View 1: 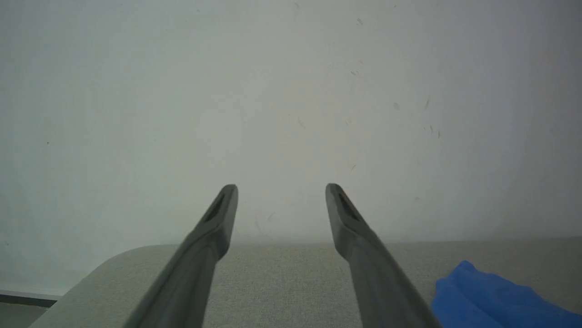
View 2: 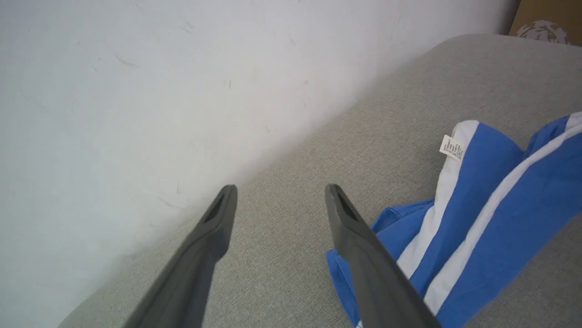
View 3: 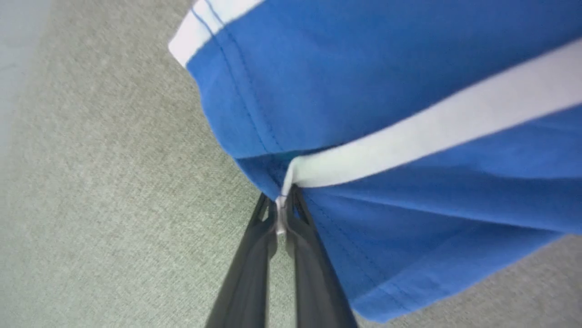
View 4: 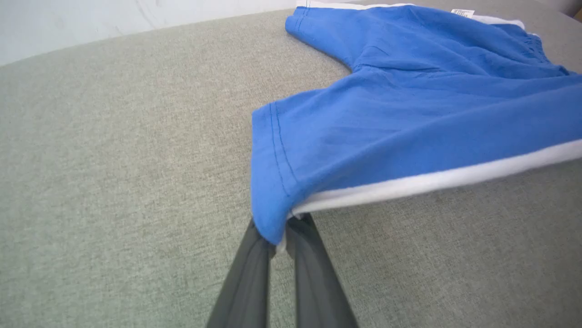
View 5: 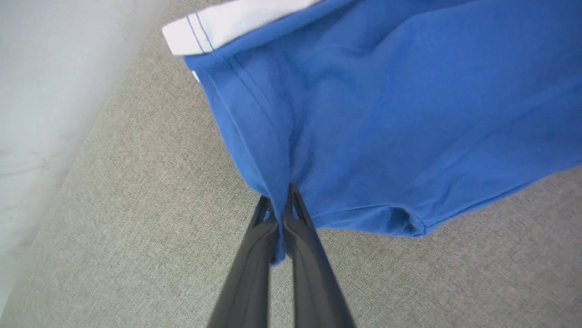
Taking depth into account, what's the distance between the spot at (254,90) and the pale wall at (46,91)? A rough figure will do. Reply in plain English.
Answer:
That's roughly 11 inches.
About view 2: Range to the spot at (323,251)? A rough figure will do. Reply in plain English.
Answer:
Estimated at 10 inches.
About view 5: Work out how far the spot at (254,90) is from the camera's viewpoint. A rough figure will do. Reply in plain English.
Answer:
Around 4 inches.
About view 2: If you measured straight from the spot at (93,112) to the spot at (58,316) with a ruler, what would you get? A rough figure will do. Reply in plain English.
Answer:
I'd say 19 inches.
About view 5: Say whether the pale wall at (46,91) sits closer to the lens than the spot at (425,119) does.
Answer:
nope
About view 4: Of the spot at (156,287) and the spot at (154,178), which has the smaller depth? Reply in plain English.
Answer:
Closer: the spot at (156,287)
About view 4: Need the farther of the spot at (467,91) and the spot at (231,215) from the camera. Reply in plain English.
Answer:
The spot at (467,91) is further away.
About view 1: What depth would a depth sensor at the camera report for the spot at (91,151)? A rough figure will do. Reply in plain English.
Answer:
I'd say 20 inches.
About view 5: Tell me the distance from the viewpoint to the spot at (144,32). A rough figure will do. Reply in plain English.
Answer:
I'd say 11 inches.
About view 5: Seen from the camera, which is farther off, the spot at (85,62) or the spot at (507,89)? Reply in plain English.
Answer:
It would be the spot at (85,62).
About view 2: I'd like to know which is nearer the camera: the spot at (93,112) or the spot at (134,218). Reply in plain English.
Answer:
The spot at (93,112) sits closer.
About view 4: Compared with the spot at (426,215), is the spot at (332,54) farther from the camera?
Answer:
yep
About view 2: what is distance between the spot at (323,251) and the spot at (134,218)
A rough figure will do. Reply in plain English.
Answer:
Best guess: 15 inches.
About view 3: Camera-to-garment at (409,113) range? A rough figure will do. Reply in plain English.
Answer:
The camera is 3 inches from the garment at (409,113).
